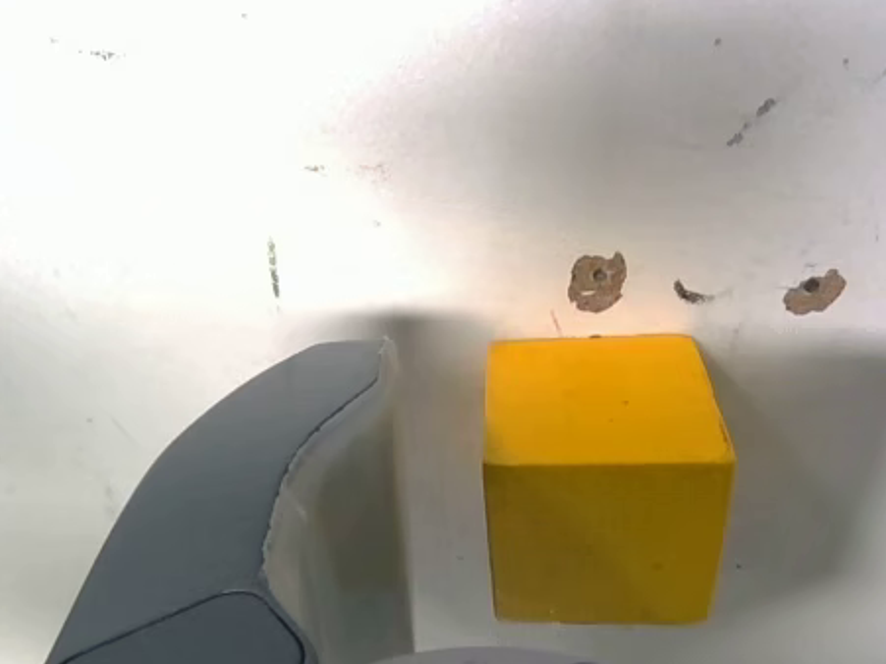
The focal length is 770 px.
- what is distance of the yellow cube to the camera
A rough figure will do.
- 5 inches
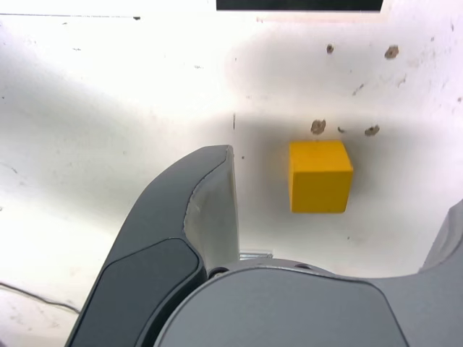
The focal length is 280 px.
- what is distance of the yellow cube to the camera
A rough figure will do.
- 8 inches
